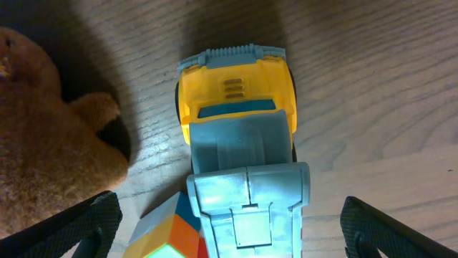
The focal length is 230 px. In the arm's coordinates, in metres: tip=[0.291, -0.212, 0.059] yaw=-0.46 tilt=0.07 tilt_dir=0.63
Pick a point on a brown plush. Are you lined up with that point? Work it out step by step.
Brown plush: at (61, 165)
Going straight down, the gripper lands at: (226, 211)
Gap right in the picture ≈ -0.080 m
Gap up in the picture ≈ 0.008 m
Picture right, in the arm's axes = (cos(yaw), sin(yaw)) = (cos(-0.46), sin(-0.46)) = (0.896, -0.444)
Picture up, in the arm's axes = (-sin(yaw), cos(yaw)) = (0.444, 0.896)
Move = gap right × picture right + gap up × picture up = -0.080 × (0.896, -0.444) + 0.008 × (0.444, 0.896) = (-0.068, 0.043) m
Goal = tip + move = (0.291, -0.212) + (-0.068, 0.043) = (0.223, -0.169) m
Length of the move = √((-0.068)² + 0.043²) = 0.080 m
Lined up (within 0.02 m)? 0.080 ≥ 0.02, so no
